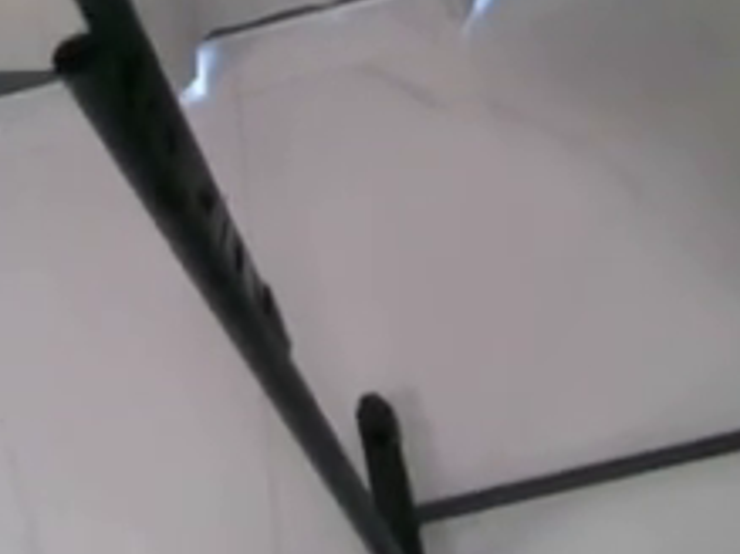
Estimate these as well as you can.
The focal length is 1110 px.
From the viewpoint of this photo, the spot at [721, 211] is 121 centimeters away.
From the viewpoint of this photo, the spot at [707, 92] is 129 centimeters away.
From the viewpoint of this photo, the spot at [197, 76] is 146 centimeters away.
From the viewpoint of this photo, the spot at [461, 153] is 132 centimeters away.
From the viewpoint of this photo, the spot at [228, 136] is 140 centimeters away.
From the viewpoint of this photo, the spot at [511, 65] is 137 centimeters away.
